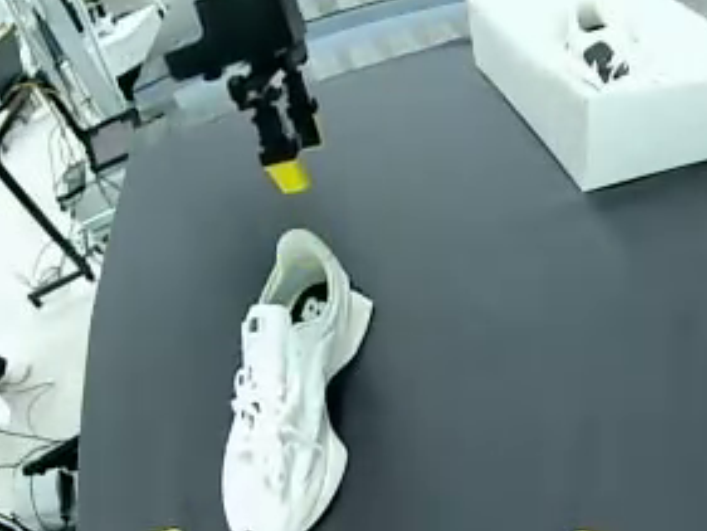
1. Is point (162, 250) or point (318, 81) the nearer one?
point (162, 250)
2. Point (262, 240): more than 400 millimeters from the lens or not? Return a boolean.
true
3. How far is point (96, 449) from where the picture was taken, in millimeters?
about 546 millimeters
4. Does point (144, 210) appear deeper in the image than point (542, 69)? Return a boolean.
true
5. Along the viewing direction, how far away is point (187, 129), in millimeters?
about 984 millimeters
